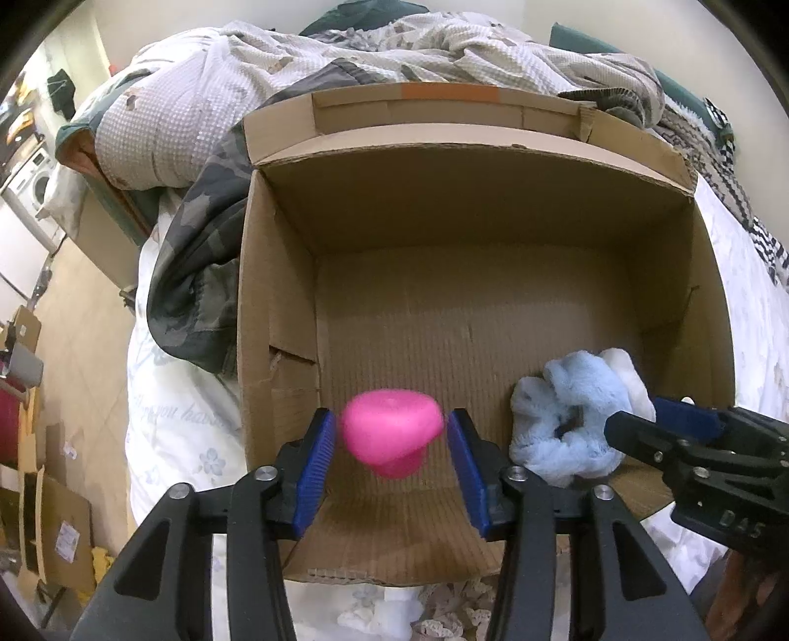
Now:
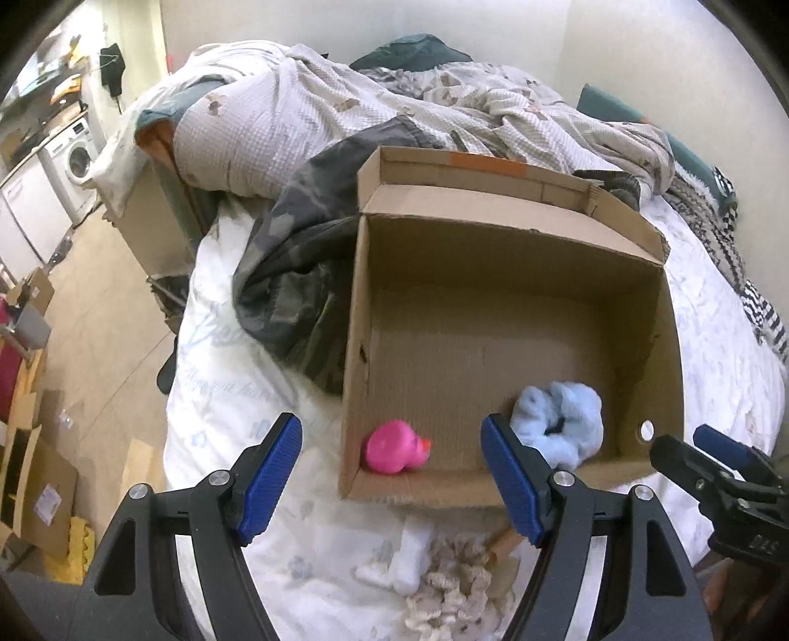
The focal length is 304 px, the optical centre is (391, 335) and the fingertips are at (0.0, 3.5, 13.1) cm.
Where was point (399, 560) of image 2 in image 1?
[382, 612]
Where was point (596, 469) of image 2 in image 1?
[639, 478]
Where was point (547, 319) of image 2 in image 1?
[548, 275]
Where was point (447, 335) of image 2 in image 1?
[417, 312]
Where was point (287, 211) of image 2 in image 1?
[202, 192]
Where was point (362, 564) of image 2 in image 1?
[344, 610]
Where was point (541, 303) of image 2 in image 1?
[539, 255]
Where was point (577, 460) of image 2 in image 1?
[604, 465]
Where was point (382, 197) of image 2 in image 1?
[302, 145]
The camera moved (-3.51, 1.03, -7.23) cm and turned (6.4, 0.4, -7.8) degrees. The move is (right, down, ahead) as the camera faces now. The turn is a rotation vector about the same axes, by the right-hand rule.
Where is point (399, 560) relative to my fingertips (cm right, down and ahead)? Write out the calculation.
In image 1: (382, 612)
Lens distortion: too large to triangulate
Depth by eye ≈ 17.8 cm
Right of the camera ≈ 0.6 cm
Down from the camera ≈ 16.5 cm
From the fingertips = (right, down, depth) − fingertips = (0.6, 16.5, 17.8) − (0.0, 3.5, 13.1) = (0.6, 13.0, 4.7) cm
If I closed now, would that point be between the fingertips? no
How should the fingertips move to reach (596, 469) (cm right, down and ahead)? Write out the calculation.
In image 1: (639, 478)
Lens distortion: too large to triangulate
Depth by eye ≈ 20.5 cm
Right of the camera ≈ 18.3 cm
Down from the camera ≈ 11.8 cm
From the fingertips = (right, down, depth) − fingertips = (18.3, 11.8, 20.5) − (0.0, 3.5, 13.1) = (18.3, 8.3, 7.4) cm
If I closed now, would that point be between the fingertips? no
